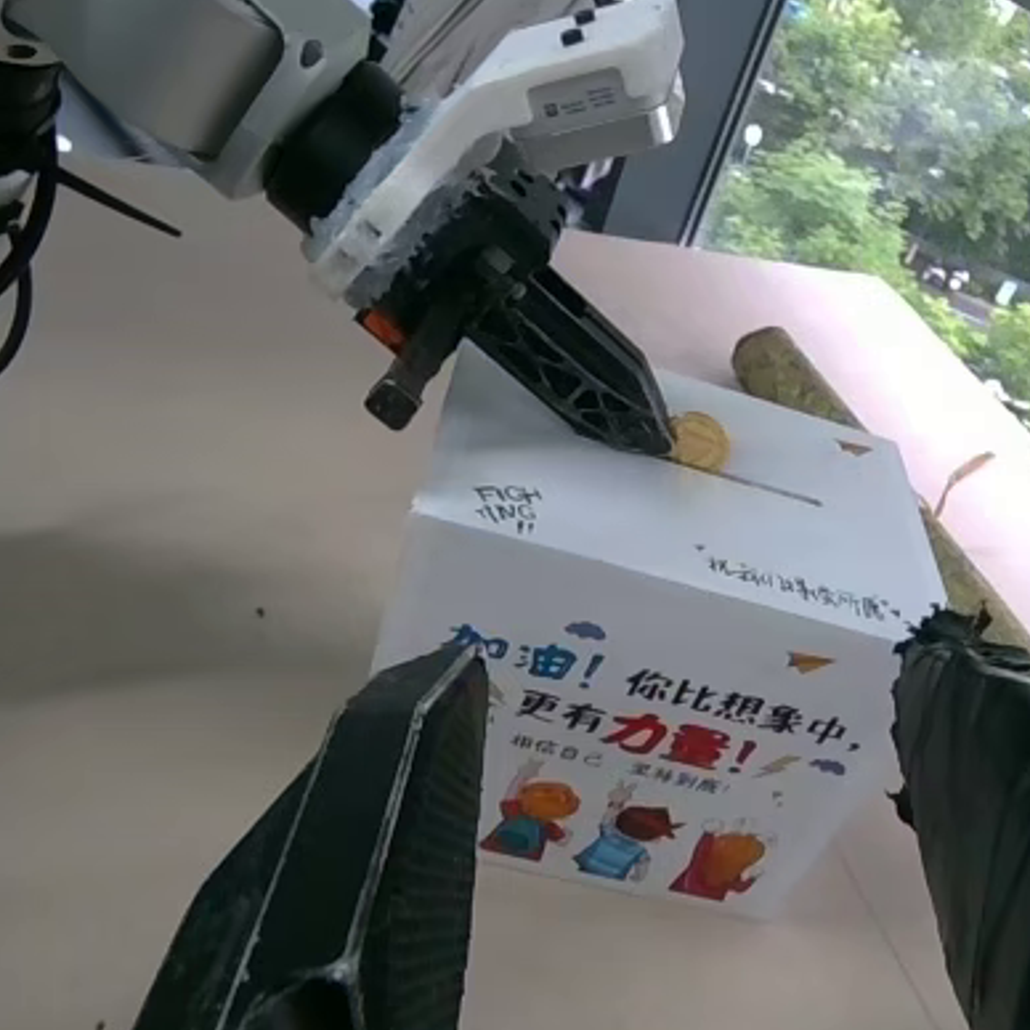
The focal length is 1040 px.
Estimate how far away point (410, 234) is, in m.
0.286
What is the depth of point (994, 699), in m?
0.083
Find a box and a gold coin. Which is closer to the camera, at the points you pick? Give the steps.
Box: pixel (688, 630), depth ≈ 31.8 cm
Gold coin: pixel (699, 436), depth ≈ 35.6 cm
Comparison: 31.8 < 35.6
Answer: box
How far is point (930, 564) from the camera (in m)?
0.347
